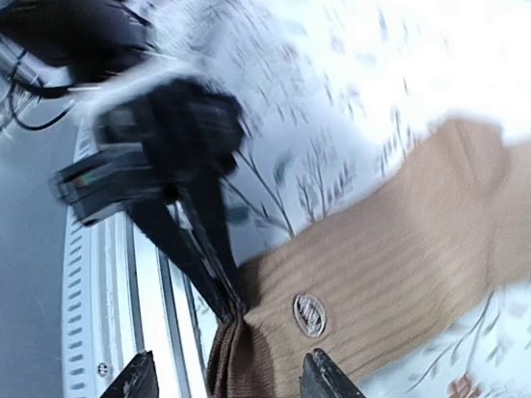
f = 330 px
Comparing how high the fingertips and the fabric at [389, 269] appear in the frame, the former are lower.
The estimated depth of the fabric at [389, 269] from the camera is 5.7 inches.
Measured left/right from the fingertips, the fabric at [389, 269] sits 3.1 inches right.
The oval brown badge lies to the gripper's right.
